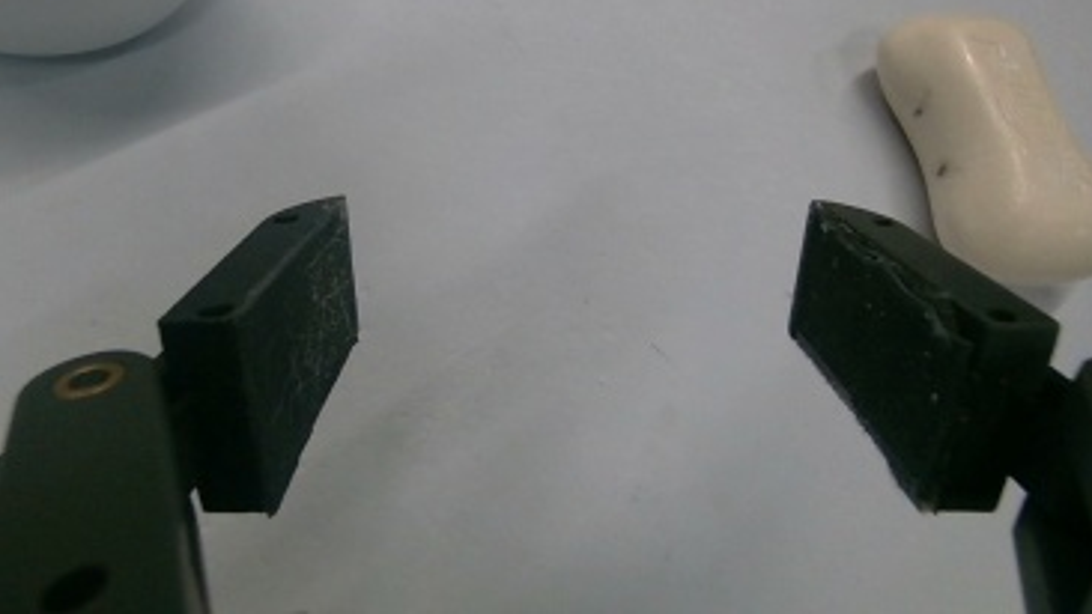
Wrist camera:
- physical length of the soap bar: 92 millimetres
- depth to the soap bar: 181 millimetres
